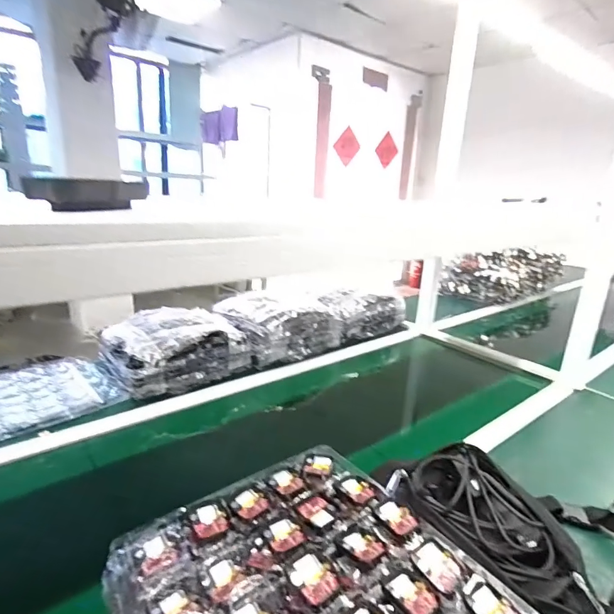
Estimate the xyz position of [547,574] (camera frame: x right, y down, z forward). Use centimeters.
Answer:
(26.5, 29.5, 45.1)

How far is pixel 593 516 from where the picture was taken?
1.921ft

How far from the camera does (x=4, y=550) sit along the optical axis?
2.531 ft

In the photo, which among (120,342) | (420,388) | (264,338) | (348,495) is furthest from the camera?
(420,388)

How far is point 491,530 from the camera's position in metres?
0.481

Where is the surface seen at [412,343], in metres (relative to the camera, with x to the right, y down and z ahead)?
(0.348, 0.119, 1.356)

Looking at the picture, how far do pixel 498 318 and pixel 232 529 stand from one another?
159.1 cm

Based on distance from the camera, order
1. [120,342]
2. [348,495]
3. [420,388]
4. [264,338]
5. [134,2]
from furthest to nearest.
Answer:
[134,2], [420,388], [264,338], [120,342], [348,495]

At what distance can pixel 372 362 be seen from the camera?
129.0 cm

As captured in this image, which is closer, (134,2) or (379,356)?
(379,356)

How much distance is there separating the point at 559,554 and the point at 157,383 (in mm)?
727

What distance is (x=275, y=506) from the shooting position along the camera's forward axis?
428 millimetres

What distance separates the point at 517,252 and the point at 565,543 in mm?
1619

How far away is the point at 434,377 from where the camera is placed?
133.2cm

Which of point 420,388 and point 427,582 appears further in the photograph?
point 420,388

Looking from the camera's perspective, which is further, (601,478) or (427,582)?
(601,478)

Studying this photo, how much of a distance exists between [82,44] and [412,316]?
226.7 cm

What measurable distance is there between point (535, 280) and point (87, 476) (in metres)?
1.889

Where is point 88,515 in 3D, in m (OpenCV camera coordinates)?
(-0.472, 0.450, 0.886)

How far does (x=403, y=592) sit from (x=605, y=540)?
1.500ft

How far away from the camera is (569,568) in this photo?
459mm

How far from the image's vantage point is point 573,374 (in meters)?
1.013

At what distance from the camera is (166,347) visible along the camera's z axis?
87.5cm
